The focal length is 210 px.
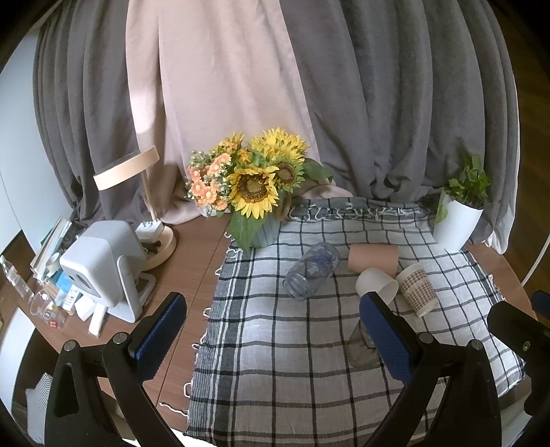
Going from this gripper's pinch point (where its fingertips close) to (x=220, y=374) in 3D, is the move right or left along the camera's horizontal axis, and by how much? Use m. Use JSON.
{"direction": "left", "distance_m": 0.084}

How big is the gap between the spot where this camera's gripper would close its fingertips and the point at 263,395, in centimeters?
24.1

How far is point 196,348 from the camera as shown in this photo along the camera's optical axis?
1.046ft

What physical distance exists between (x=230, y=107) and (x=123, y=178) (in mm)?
304

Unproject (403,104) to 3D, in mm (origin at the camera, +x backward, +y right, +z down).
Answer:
(-399, 344, -340)

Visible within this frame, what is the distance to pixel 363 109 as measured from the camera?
407mm

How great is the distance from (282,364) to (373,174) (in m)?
0.52

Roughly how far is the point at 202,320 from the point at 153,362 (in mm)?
337

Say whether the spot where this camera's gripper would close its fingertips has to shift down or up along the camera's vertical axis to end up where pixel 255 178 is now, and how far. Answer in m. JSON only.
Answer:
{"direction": "up", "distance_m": 0.126}

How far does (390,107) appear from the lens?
0.42 meters

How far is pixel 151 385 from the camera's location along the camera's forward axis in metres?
0.25

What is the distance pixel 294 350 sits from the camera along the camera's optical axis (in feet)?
1.01

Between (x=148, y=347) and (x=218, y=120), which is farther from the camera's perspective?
(x=218, y=120)

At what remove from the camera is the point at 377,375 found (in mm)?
249

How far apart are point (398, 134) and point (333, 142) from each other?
193 mm

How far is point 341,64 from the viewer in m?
0.34

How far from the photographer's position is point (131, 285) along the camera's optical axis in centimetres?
33.9

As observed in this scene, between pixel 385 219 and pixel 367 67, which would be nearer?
pixel 367 67

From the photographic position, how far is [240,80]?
418 mm

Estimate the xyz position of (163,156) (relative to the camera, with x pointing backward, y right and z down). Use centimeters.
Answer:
(-58.7, -35.5, -24.9)

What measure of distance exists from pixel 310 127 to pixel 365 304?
56.0cm

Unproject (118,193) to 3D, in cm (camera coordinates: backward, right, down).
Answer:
(-62.2, -57.4, -14.7)

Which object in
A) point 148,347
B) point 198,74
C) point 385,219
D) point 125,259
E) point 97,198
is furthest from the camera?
point 97,198

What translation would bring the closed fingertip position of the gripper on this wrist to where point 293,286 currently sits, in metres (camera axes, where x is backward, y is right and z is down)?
(-0.244, 0.037, 0.062)

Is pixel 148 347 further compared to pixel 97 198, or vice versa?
pixel 97 198

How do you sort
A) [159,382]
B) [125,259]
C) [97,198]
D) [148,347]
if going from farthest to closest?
1. [97,198]
2. [125,259]
3. [159,382]
4. [148,347]

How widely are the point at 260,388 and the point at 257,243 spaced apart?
33.4 cm
